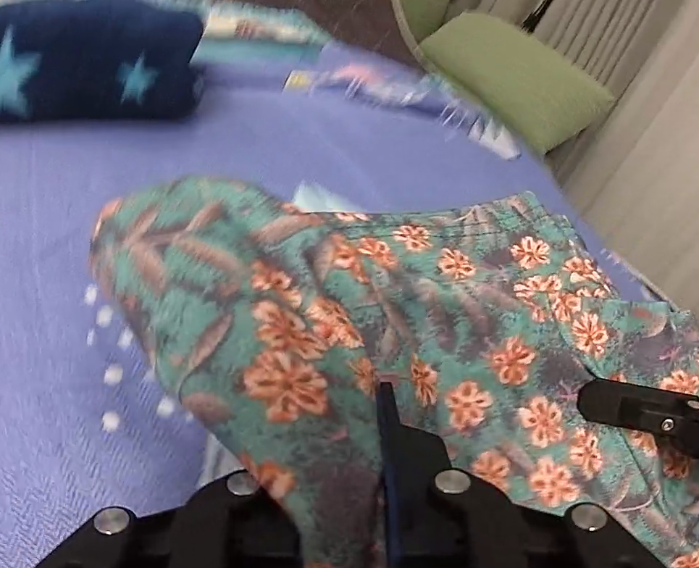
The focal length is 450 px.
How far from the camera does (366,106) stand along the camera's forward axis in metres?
0.404

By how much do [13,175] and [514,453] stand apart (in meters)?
0.279

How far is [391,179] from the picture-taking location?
318mm

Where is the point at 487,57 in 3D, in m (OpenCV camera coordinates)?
(0.377, -0.618, 1.068)

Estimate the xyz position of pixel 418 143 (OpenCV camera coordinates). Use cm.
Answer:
(6.1, -12.5, 38.4)

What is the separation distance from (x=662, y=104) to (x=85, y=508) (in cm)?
135.7

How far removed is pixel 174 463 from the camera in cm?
13.1

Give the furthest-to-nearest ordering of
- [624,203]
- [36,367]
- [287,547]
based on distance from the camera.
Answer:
[624,203]
[36,367]
[287,547]

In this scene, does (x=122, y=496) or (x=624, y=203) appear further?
(x=624, y=203)

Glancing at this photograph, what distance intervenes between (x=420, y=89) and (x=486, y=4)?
1.095m

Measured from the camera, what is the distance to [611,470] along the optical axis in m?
0.160

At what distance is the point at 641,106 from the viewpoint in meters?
0.974

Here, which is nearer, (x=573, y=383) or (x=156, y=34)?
(x=573, y=383)

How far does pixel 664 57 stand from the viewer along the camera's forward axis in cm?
87.6

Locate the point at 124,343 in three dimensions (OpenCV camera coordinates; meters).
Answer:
(-0.085, 0.022, 0.152)

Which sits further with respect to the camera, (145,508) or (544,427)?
(544,427)

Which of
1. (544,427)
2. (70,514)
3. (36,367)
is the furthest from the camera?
(544,427)

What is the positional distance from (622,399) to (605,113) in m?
1.087

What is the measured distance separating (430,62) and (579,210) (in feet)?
2.024

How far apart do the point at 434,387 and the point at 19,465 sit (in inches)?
6.13

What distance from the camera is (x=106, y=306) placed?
0.520ft

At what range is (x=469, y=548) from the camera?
6.1cm

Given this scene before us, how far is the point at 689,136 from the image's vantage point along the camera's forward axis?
0.891 meters
